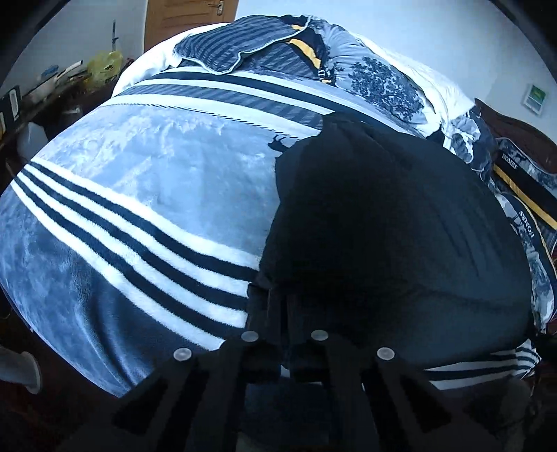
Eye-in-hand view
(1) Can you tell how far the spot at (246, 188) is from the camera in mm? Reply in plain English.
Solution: The camera is 235 millimeters from the spot at (246, 188).
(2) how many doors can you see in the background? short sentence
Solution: There is one wooden door partly visible in the background.
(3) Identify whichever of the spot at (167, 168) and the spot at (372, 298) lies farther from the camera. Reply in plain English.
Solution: The spot at (167, 168) sits farther back.
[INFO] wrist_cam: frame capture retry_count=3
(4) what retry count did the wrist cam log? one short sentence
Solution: The logged retry count is 3.
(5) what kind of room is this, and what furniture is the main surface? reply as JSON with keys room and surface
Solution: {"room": "bedroom", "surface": "bed"}
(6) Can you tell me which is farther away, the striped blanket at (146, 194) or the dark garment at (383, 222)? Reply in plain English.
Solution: The striped blanket is further.
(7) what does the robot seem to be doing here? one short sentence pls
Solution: It seems to be handling or folding a black garment.
